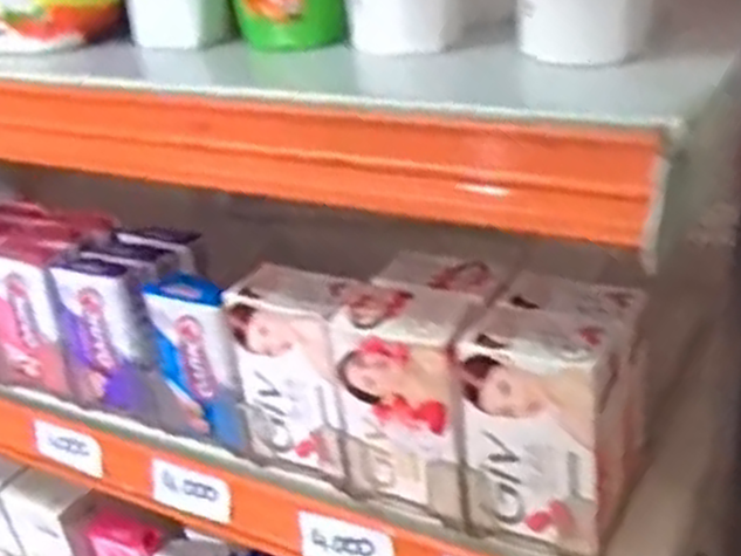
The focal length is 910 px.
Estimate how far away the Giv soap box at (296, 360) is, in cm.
43.8
